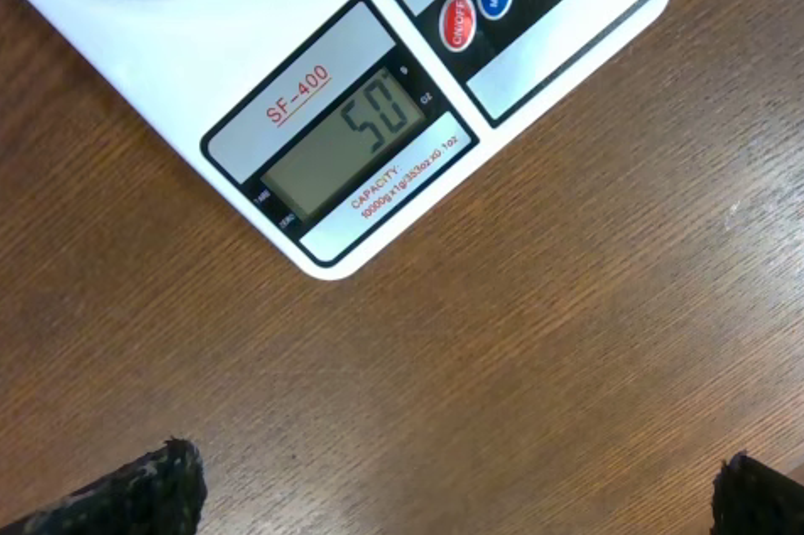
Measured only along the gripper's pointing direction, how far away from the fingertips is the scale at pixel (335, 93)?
around 4.1 in
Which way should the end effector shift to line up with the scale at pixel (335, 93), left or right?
left
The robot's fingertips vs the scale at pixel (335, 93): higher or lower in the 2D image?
lower
